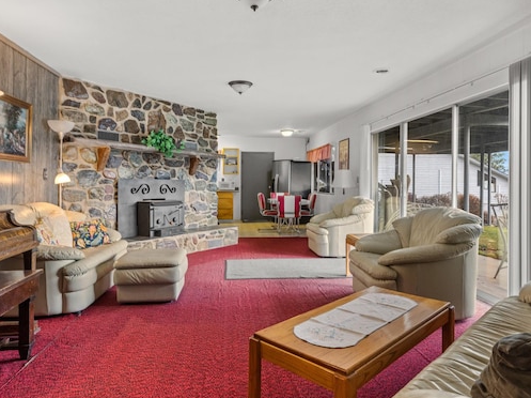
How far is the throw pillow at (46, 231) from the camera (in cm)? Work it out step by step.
Endpoints: (38, 218), (49, 245)
Actual size ≈ 27.4 cm
Size in the image = √((49 − 38)² + (245 − 218)²) = 29 px
Focal length ≈ 350 px
Depth = focal length × actual size ÷ size in the image = 350 × 27.4 ÷ 29 = 330.7 cm
